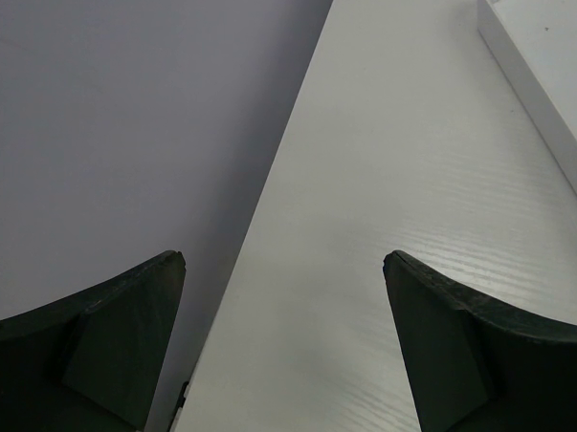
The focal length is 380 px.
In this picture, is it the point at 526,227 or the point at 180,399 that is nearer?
the point at 526,227

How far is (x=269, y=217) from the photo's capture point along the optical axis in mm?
279

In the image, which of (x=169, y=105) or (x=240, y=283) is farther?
(x=240, y=283)

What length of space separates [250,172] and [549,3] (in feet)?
0.759

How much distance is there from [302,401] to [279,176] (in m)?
0.156

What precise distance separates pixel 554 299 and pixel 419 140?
0.120 metres

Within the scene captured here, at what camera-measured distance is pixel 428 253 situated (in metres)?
0.224

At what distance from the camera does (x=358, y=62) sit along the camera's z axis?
280 millimetres

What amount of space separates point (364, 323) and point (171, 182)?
16.1 cm

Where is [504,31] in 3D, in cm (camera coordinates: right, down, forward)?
(12.5, -10.7, 21.1)

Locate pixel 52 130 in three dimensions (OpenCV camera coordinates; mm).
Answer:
(-122, -44, 193)

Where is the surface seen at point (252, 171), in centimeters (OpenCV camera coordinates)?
(-3.0, -3.7, 30.9)

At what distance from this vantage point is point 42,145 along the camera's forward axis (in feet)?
0.628

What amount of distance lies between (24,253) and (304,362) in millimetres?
172

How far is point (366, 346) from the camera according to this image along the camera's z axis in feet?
0.742

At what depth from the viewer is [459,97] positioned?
23.9 cm

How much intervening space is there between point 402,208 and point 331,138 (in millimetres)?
76

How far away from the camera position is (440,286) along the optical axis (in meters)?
0.100

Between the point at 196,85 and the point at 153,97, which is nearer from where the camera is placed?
the point at 153,97

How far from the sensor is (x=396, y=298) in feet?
0.437

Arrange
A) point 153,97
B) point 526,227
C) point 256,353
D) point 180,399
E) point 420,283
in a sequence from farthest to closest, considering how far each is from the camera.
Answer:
point 180,399 → point 256,353 → point 153,97 → point 526,227 → point 420,283

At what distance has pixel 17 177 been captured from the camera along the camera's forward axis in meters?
0.186

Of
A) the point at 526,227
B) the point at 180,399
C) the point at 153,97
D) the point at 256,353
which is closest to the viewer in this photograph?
the point at 526,227
